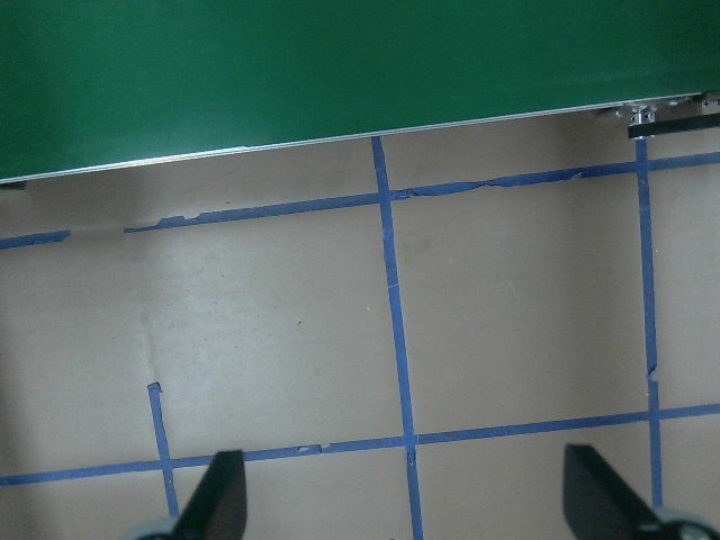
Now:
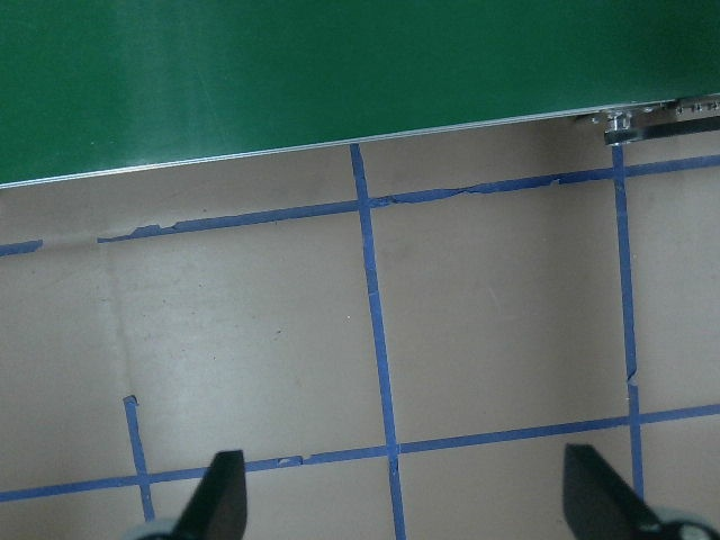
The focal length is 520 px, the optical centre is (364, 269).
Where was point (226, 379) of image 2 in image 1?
[247, 368]
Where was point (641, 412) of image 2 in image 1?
[661, 407]
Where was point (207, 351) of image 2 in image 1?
[229, 340]
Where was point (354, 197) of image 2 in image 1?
[375, 189]
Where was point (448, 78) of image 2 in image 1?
[471, 71]
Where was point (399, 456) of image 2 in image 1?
[417, 447]
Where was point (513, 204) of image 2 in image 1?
[534, 197]
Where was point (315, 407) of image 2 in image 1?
[334, 397]
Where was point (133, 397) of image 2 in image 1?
[157, 384]
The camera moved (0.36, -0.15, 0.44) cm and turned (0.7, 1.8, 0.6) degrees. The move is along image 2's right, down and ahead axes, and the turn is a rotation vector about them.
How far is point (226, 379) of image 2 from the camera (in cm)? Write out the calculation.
Match in image 1: (247, 368)
Lens distortion: small
Corrected for the turn = (247, 368) rotated by (-0.7, -1.8, -0.6) degrees = (230, 377)
Shift in x = 230 - 226 = 4 px, too small to triangulate
Depth ≈ 50.4 cm
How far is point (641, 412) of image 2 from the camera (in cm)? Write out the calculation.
Match in image 1: (661, 407)
Lens distortion: small
Corrected for the turn = (661, 407) rotated by (-0.7, -1.8, -0.6) degrees = (642, 408)
Shift in y = 408 - 412 = -4 px, too small to triangulate
Depth ≈ 51.4 cm
